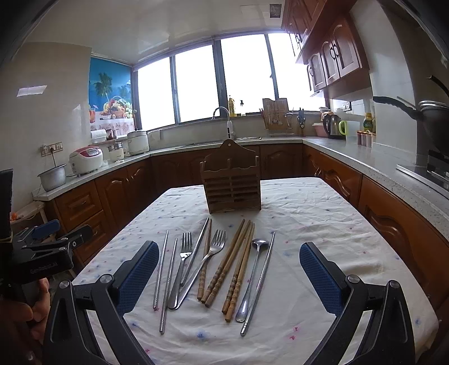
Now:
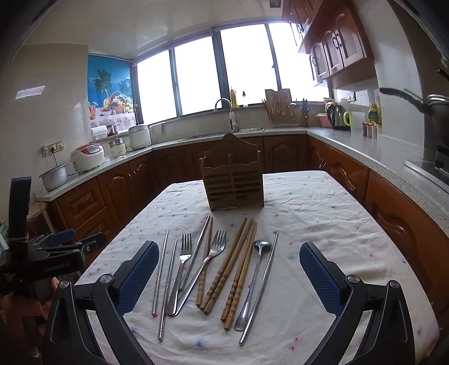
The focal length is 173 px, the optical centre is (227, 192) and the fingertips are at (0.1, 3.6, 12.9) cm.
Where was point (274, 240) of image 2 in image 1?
[271, 239]
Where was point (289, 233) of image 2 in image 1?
[285, 233]
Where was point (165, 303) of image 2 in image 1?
[166, 297]
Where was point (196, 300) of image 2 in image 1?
[197, 294]
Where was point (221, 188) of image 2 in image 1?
[220, 191]
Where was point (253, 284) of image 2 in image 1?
[252, 278]
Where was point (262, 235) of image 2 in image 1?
[259, 234]
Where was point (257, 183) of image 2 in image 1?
[254, 186]
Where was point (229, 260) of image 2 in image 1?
[229, 257]
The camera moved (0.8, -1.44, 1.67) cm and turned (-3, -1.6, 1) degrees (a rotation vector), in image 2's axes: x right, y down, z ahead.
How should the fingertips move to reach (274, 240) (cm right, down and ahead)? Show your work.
Match in image 1: (271, 239)
Lens distortion: small
With the camera's turn undone = (271, 239) rotated by (3, 1.6, -1) degrees = (276, 229)
Disparity in y = 229 - 240 = -11 px
Pixels from centre = 229 - 192 = 37 px
Depth = (focal length * move down - pixels from centre * move ahead) / disparity = (173 * (-1.44) - 37 * 1.67) / (-11) = (-249.12 - 61.79) / (-11) = -310.91 / (-11) = 28.3 cm
Right of the camera ~ 8.1 cm
Down from the camera ~ 8.3 cm
From the fingertips = (right, down, depth) - fingertips = (8.1, 8.3, 28.3) - (0.1, 3.6, 12.9) = (8.0, 4.7, 15.4) cm
Is that point where the fingertips would close? no
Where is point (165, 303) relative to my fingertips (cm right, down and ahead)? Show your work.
Match in image 1: (166, 297)
Lens distortion: too large to triangulate
Depth ~ 18.5 cm
Right of the camera ~ -8.3 cm
Down from the camera ~ 14.9 cm
From the fingertips = (right, down, depth) - fingertips = (-8.3, 14.9, 18.5) - (0.1, 3.6, 12.9) = (-8.4, 11.3, 5.6) cm
Is that point where the fingertips would close? no
